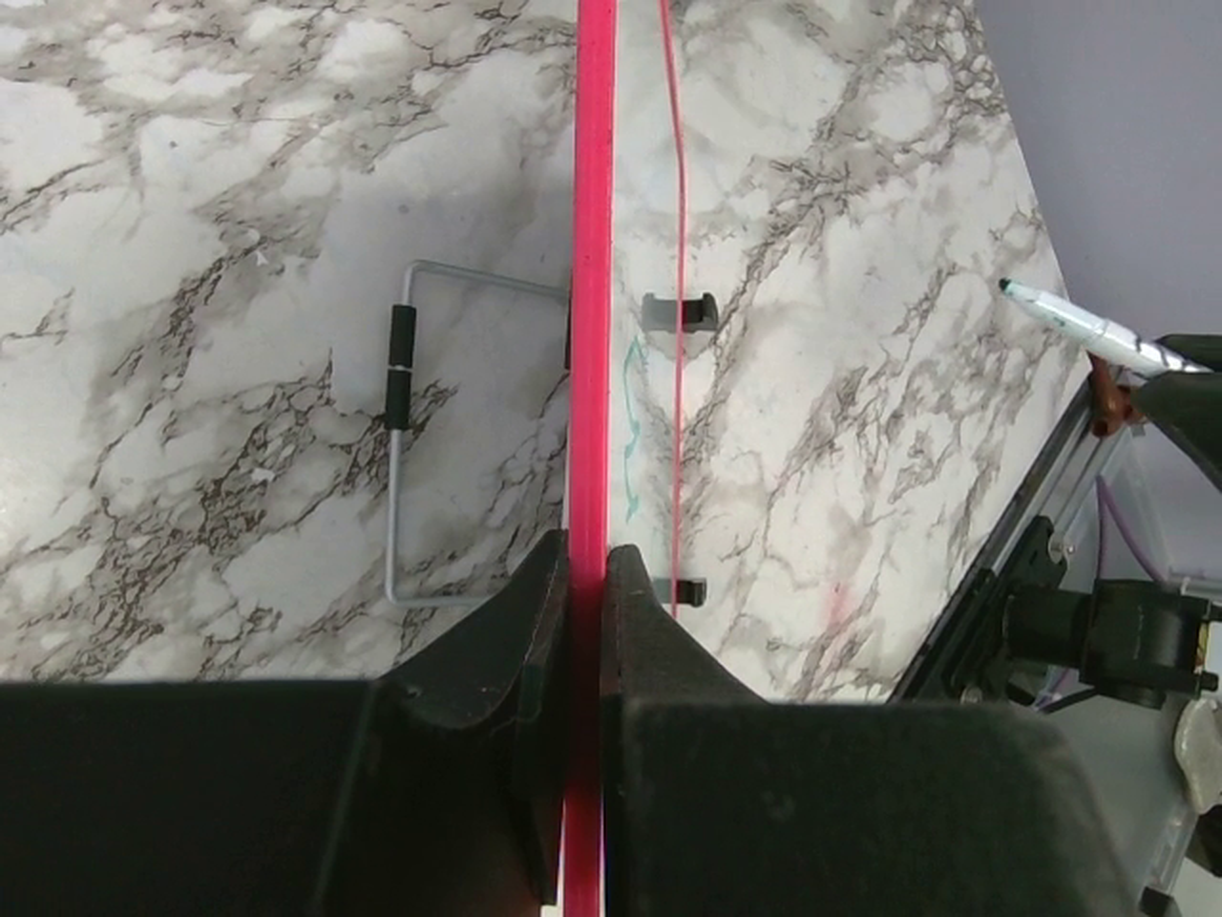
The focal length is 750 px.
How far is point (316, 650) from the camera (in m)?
0.313
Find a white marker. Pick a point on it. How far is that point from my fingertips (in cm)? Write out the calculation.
Where the fingertips would meet: at (584, 562), depth ≈ 14.9 cm
White marker: at (1100, 335), depth ≈ 21.1 cm
Forward = object depth - fingertip depth = 21.1 - 14.9 = 6.2 cm
Right of the fingertips ≈ 14.4 cm
Down from the fingertips ≈ -5.6 cm
Straight-line distance = sqrt(forward^2 + right^2 + down^2) = sqrt(6.2^2 + 14.4^2 + (-5.6)^2) = 16.6 cm
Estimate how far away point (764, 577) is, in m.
0.470
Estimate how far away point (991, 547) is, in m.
0.631
